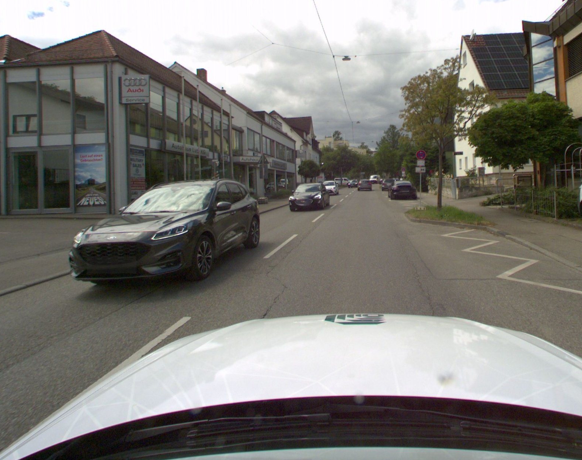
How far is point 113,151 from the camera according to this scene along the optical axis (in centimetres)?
1627

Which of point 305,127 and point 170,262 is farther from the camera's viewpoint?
point 305,127

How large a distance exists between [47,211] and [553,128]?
2036cm

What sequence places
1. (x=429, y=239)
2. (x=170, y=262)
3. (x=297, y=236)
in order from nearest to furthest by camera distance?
(x=170, y=262) → (x=429, y=239) → (x=297, y=236)

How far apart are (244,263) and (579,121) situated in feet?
47.8

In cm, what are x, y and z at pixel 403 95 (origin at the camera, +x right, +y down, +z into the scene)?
(446, -524, 1321)

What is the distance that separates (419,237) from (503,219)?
408 centimetres

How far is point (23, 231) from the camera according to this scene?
12298mm

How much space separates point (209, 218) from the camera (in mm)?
6513

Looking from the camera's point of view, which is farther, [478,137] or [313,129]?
[313,129]

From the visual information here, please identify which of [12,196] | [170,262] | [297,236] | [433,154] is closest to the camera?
[170,262]

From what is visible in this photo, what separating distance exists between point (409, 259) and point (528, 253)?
2398mm

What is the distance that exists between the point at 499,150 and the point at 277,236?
8282 millimetres

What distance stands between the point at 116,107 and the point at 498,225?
611 inches

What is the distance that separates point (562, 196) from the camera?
31.7 feet

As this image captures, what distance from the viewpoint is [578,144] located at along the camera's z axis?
1100cm

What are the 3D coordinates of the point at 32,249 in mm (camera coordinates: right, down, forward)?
(-5891, 344, 9685)

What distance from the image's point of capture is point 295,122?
63704mm

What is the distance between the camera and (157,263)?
5.81 meters

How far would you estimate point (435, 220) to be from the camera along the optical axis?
11300mm

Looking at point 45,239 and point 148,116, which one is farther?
point 148,116

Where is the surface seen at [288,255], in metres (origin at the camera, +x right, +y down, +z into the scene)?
(0.01, 0.48, 7.37)

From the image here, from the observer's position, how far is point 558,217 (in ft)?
31.1
